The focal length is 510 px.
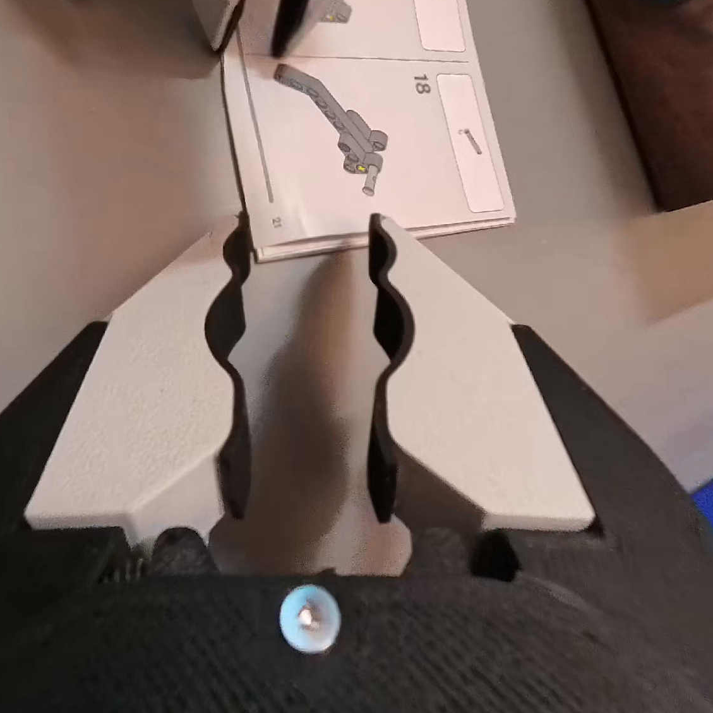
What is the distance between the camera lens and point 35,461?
0.07 metres

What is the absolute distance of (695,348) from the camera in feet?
0.78

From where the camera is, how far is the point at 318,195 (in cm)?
15.8

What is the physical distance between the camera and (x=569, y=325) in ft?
0.68

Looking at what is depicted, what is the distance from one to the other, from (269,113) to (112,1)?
5.7cm

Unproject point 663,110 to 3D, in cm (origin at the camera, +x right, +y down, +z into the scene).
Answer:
(12.7, -10.5, 21.0)

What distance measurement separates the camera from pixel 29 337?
0.406 ft

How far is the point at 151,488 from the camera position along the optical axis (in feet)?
0.22

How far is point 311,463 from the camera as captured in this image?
15.9cm

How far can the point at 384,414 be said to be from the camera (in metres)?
0.08

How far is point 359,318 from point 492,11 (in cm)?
14.4

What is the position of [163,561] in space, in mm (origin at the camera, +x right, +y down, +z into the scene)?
(-22, 22, 61)

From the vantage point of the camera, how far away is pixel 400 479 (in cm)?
7.7

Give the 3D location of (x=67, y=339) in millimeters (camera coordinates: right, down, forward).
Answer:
(-76, -6, 128)

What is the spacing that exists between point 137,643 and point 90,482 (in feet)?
0.07
